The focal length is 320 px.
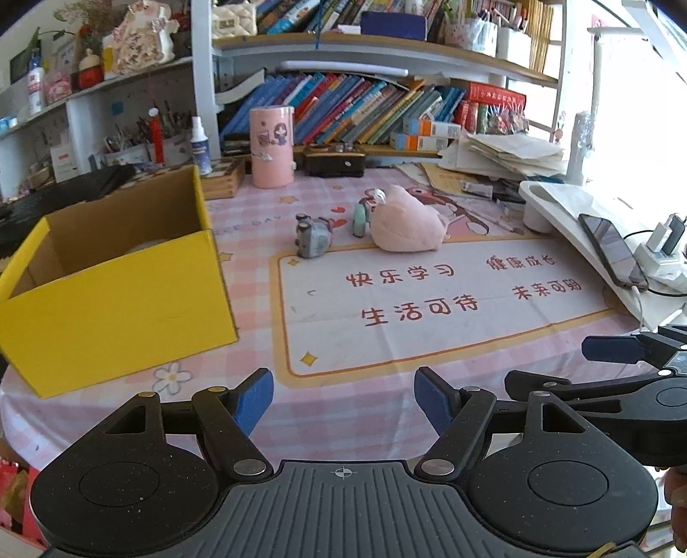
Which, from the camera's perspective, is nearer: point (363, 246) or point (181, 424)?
point (181, 424)

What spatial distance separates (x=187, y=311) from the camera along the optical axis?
0.24 meters

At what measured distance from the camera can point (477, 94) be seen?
27.88 inches

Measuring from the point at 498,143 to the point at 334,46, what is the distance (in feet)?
1.45

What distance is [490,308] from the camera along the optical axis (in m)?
0.33

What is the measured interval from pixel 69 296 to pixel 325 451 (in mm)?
274

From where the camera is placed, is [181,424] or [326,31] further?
[326,31]

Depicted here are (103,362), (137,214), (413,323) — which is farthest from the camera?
(137,214)

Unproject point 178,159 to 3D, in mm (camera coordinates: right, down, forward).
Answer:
(-452, -370, 729)

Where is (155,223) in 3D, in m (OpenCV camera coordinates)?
(-0.250, -0.095, 0.361)

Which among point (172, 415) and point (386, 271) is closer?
point (172, 415)

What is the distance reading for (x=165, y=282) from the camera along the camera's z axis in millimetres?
212

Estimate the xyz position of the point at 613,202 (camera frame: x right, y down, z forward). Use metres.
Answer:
(0.571, -0.198, 0.483)

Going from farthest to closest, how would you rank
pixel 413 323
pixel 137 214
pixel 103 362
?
pixel 137 214, pixel 413 323, pixel 103 362

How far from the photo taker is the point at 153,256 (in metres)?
0.20

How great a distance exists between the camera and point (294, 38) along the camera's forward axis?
509 millimetres

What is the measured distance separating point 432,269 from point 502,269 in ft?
0.34

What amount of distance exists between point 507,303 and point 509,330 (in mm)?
47

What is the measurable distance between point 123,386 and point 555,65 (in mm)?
1158

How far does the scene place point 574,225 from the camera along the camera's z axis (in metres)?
0.40

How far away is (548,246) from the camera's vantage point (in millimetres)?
455

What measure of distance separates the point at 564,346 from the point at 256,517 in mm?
353

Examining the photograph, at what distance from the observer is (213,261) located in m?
0.23
